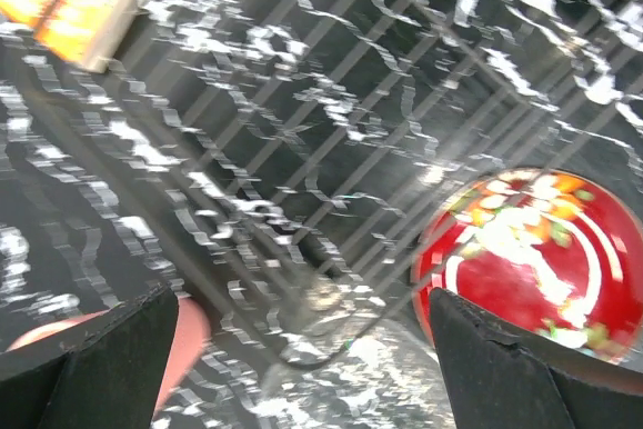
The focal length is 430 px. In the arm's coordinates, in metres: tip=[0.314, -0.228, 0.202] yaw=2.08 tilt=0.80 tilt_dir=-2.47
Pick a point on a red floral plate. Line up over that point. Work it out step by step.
Red floral plate: at (554, 258)
Going straight down, the gripper lands at: (348, 244)
Error right in the picture ≈ 0.148 m
Error up in the picture ≈ -0.006 m
Picture right, in the arm's axes = (cos(yaw), sin(yaw)) = (cos(2.08), sin(2.08)) = (-0.487, 0.873)
Picture up, in the arm's axes = (-sin(yaw), cos(yaw)) = (-0.873, -0.487)
Move = error right * picture right + error up * picture up = 0.148 * (-0.487, 0.873) + (-0.006) * (-0.873, -0.487) = (-0.067, 0.132) m
New position = tip + move = (0.314, -0.228) + (-0.067, 0.132) = (0.247, -0.096) m
Length of the move = sqrt((-0.067)^2 + 0.132^2) = 0.148 m
Already lined up (within 0.02 m)? 0.148 >= 0.02, so no
